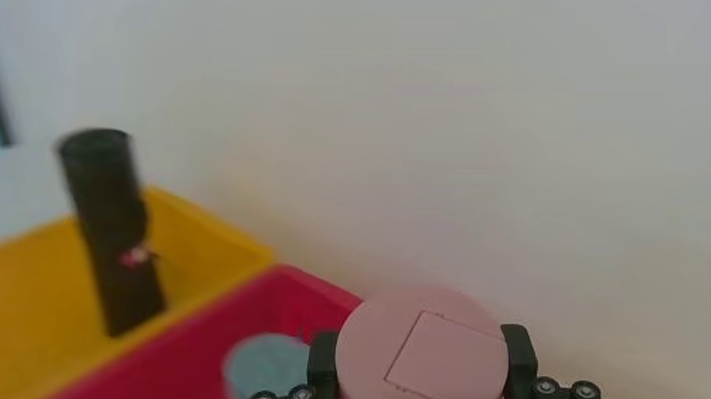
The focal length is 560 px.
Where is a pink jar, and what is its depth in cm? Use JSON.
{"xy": [418, 377], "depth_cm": 15.2}
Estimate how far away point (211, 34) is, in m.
0.48
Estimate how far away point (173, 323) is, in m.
0.36
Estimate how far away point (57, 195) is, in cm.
61.8
